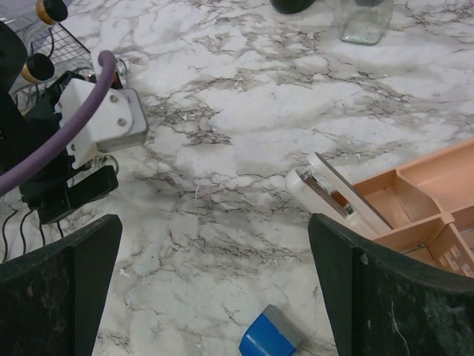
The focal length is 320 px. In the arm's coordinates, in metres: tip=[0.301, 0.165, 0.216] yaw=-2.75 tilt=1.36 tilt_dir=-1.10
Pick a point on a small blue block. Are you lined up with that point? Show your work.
Small blue block: at (270, 337)
Going straight down, the gripper lands at: (295, 286)
Offset right in the image ~ -0.023 m
Offset up in the image ~ -0.046 m
Image right, in the arm's axes = (cos(yaw), sin(yaw)) = (cos(-2.75), sin(-2.75)) = (-0.924, -0.382)
Image up, in the arm's axes = (-sin(yaw), cos(yaw)) = (0.382, -0.924)
Move = offset right * image right + offset up * image up = -0.023 * (-0.924, -0.382) + (-0.046) * (0.382, -0.924) = (0.004, 0.051) m
Target = tip + move = (0.301, 0.165) + (0.004, 0.051) = (0.305, 0.216) m
Distance to move = sqrt(0.004**2 + 0.051**2) = 0.051 m
Lined up (within 0.02 m)? 0.051 >= 0.02, so no
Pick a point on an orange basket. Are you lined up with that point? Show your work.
Orange basket: at (460, 159)
Going straight down, the gripper lands at: (295, 286)
Offset right in the image ~ 0.160 m
Offset up in the image ~ 0.091 m
Image right, in the arm's axes = (cos(yaw), sin(yaw)) = (cos(-2.75), sin(-2.75)) = (-0.924, -0.382)
Image up, in the arm's axes = (-sin(yaw), cos(yaw)) = (0.382, -0.924)
Move = offset right * image right + offset up * image up = 0.160 * (-0.924, -0.382) + 0.091 * (0.382, -0.924) = (-0.113, -0.145) m
Target = tip + move = (0.301, 0.165) + (-0.113, -0.145) = (0.188, 0.020) m
Distance to move = sqrt((-0.113)**2 + (-0.145)**2) = 0.184 m
Lined up (within 0.02 m)? 0.184 >= 0.02, so no
